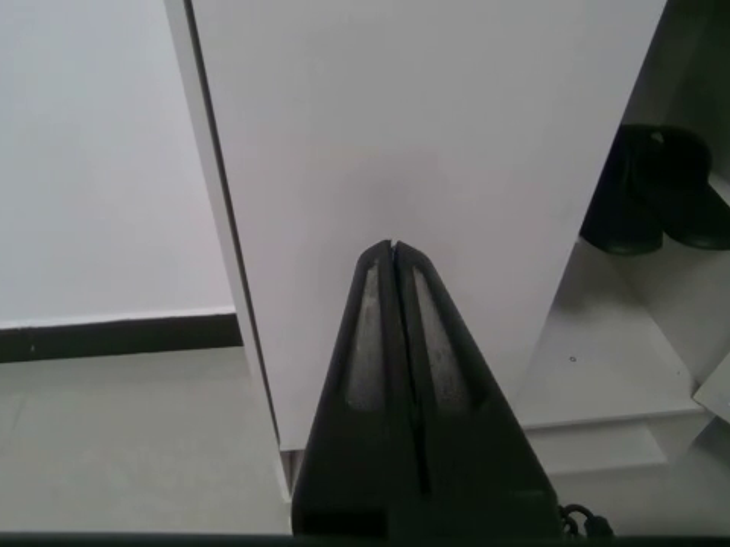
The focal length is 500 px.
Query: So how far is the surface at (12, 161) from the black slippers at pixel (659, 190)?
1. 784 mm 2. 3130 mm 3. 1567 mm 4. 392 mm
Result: 1.
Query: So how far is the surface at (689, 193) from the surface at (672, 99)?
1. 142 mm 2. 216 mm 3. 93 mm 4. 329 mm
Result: 2.
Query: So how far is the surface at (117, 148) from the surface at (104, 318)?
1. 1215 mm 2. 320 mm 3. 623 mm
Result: 2.
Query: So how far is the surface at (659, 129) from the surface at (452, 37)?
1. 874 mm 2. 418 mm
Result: 2.
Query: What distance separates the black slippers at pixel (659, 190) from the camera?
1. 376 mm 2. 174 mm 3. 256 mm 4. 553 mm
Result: 4.
